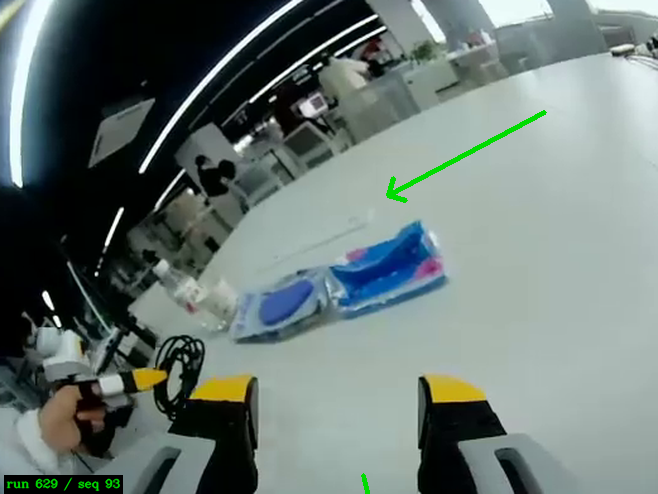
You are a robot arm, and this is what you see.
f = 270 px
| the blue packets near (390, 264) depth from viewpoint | 306 mm |
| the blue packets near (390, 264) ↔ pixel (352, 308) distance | 67 mm |
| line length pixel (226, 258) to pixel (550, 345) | 898 mm |
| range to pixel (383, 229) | 404 mm |
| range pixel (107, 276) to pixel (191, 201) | 2379 mm |
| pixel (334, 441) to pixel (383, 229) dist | 302 mm |
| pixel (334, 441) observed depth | 188 mm |
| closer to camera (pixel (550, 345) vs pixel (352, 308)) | Pixel (550, 345) |
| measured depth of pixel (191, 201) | 4874 mm |
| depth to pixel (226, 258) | 873 mm |
